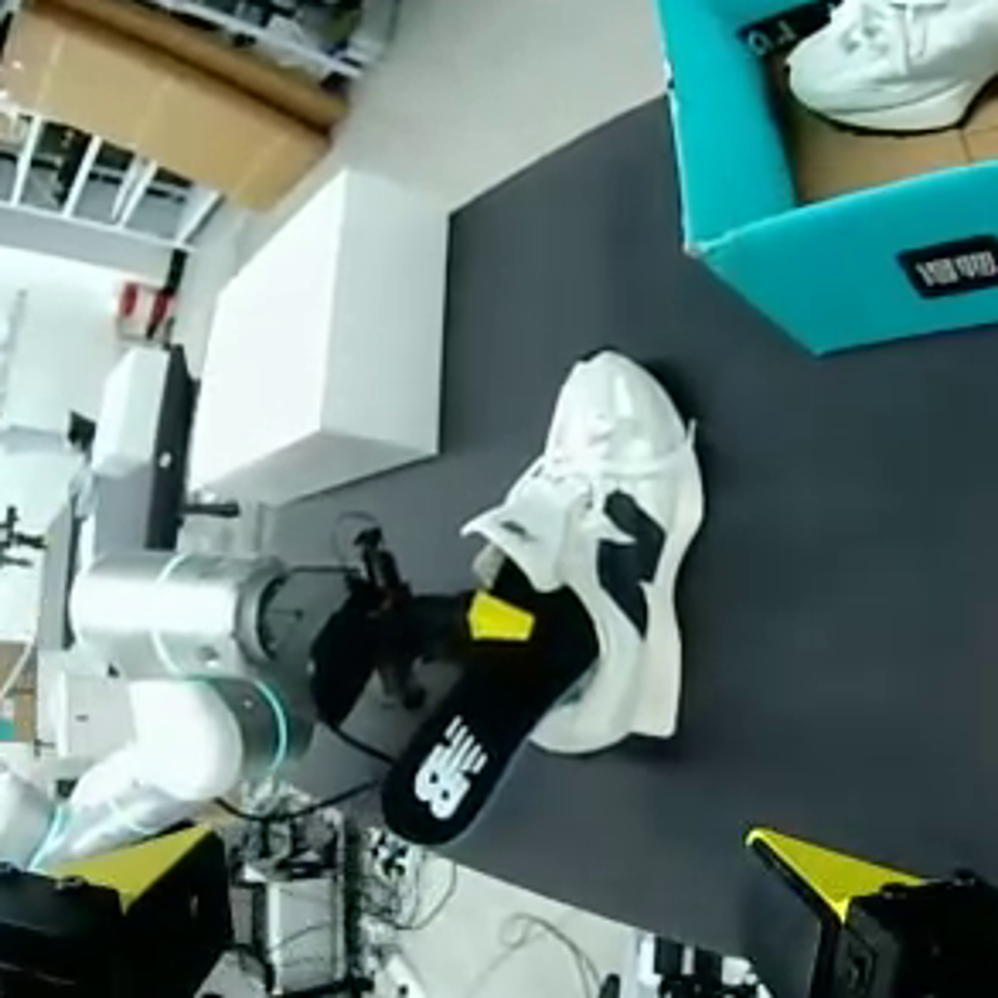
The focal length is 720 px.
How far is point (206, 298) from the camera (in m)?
3.938
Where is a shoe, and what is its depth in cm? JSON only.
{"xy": [601, 519], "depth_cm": 46.7}
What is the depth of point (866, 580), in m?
0.396
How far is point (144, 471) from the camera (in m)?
1.709
